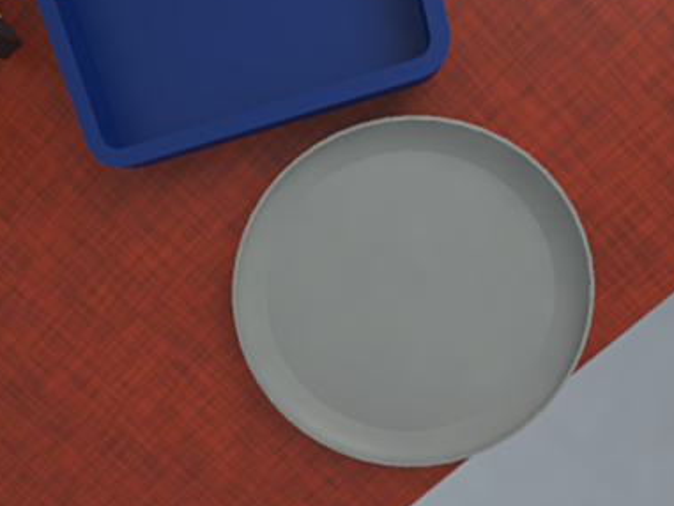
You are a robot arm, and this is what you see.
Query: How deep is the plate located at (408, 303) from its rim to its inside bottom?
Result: around 0.8 centimetres
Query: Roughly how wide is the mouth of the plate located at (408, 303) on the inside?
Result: around 13.3 centimetres
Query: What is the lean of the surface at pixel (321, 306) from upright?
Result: around 90 deg
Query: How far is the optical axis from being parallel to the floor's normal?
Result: around 9 deg
